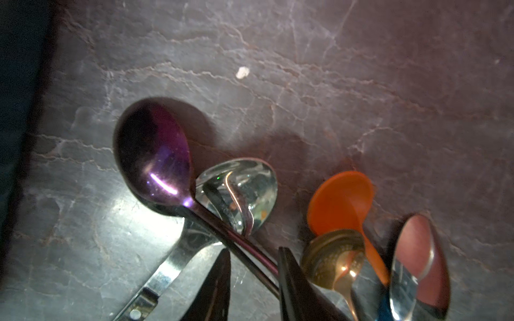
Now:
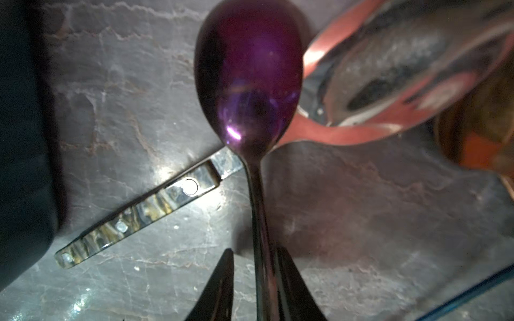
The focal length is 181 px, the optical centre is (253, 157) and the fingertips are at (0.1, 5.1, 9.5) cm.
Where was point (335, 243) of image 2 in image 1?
out of view
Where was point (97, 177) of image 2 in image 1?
[43, 264]
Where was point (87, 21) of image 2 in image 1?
[75, 152]
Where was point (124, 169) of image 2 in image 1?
[73, 260]
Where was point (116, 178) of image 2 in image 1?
[62, 267]
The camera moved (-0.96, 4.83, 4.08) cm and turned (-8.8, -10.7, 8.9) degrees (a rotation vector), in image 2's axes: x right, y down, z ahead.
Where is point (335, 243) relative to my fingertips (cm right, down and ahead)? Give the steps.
Same point in image 1: out of view, so can't triangulate
Depth by eye ≈ 9.5 cm
Right of the camera ≈ 4.3 cm
Down from the camera ≈ 4.2 cm
Offset = (right, down, depth) − fingertips = (4.3, 4.2, 9.5) − (0.1, 5.1, 9.5) = (4.2, -0.9, 0.0) cm
Would closing now pinch that exact spot? maybe
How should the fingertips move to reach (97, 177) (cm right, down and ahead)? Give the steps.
Same point in image 1: (43, 264)
Lens distortion: small
Without the rotation = (43, 264) rotated by (8.8, 10.7, -8.9) degrees = (132, 238)
Disparity in y = 238 − 177 = 61 px
Pixels from centre = 238 − 157 = 81 px
Depth = (focal length × move down − pixels from centre × move ahead) ÷ disparity = (181 × 4.83 − 81 × 4.08) ÷ 61 = (874.23 − 330.48) ÷ 61 = 543.75 ÷ 61 = 8.9 cm
Right of the camera = (x − centre x) × depth ÷ focal length = (97 − 253) × 8.9 ÷ 181 = -7.7 cm
Down from the camera = (y − centre y) × depth ÷ focal length = (177 − 157) × 8.9 ÷ 181 = 1.0 cm
Offset = (right, down, depth) − fingertips = (-7.7, 1.0, 8.9) − (0.1, 5.1, 9.5) = (-7.8, -4.1, -0.6) cm
Would closing now pinch that exact spot? no
